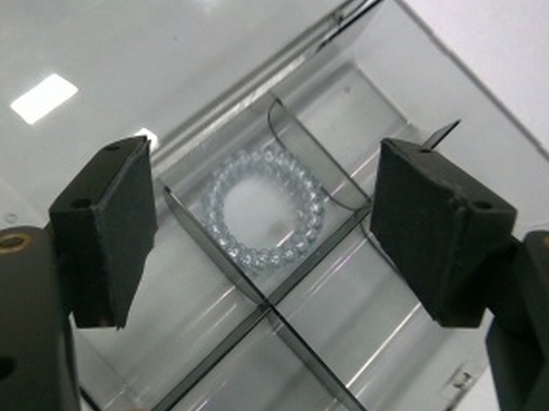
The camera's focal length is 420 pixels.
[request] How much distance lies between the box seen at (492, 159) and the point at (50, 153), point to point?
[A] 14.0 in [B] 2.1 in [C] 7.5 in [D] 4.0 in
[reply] [C] 7.5 in
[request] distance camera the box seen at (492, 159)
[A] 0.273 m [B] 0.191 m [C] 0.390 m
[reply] [B] 0.191 m
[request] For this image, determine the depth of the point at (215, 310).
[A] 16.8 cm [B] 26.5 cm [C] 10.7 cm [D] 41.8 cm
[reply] [A] 16.8 cm
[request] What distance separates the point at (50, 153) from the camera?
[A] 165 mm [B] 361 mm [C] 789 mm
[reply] [A] 165 mm
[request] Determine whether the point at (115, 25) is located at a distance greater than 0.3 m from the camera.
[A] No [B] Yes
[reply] [A] No
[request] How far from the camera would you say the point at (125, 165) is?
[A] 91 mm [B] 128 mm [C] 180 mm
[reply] [A] 91 mm
